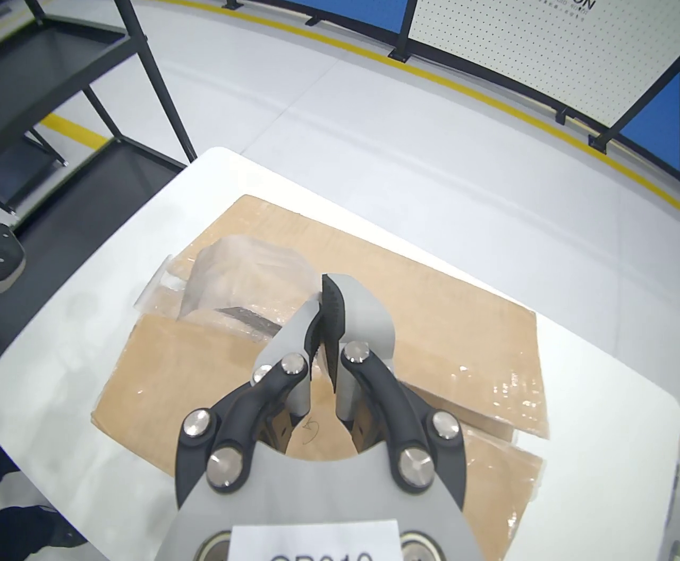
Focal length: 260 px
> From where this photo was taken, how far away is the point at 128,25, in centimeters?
39.8
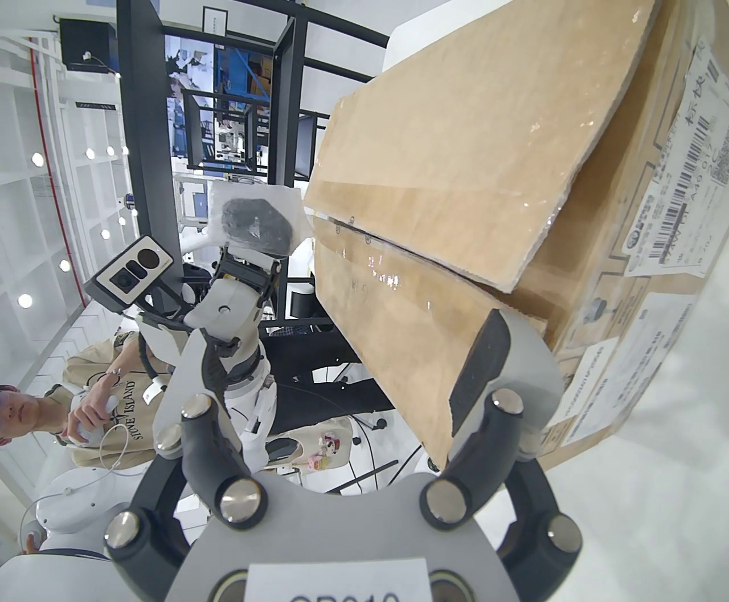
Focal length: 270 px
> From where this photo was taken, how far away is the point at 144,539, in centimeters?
5.7
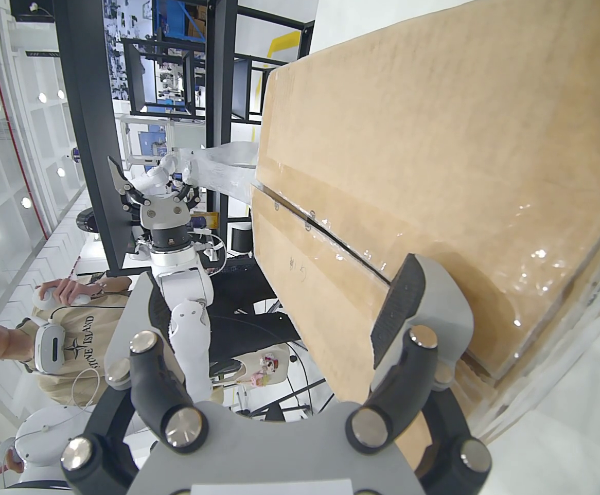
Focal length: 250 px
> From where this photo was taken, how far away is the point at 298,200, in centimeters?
21.0
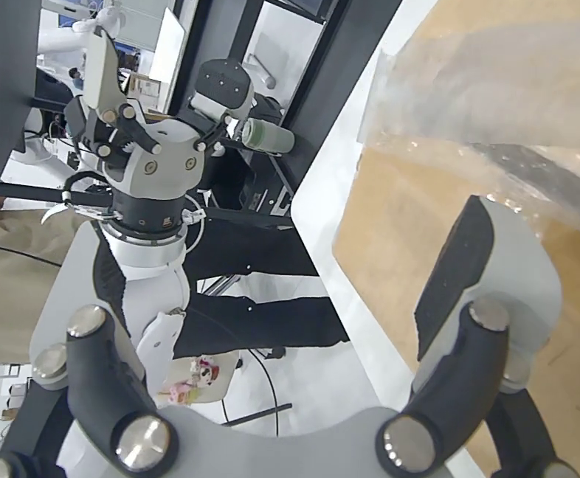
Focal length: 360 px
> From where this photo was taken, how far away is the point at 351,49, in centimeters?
79.9
